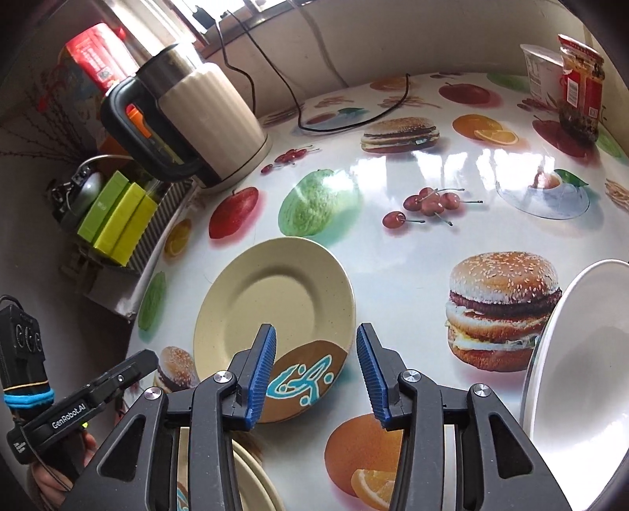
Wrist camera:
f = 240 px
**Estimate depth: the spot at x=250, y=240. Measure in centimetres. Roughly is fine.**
Approximately 25 centimetres.

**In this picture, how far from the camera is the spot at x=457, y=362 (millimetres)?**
I'd estimate 119 millimetres.

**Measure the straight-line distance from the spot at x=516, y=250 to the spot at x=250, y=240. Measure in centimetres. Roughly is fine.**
They're about 25 centimetres apart.

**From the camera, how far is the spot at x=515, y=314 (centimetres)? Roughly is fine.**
Somewhere near 11 centimetres.

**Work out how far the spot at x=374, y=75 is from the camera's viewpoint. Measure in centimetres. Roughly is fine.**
35 centimetres from the camera.

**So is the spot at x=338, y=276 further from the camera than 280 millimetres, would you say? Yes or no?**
no

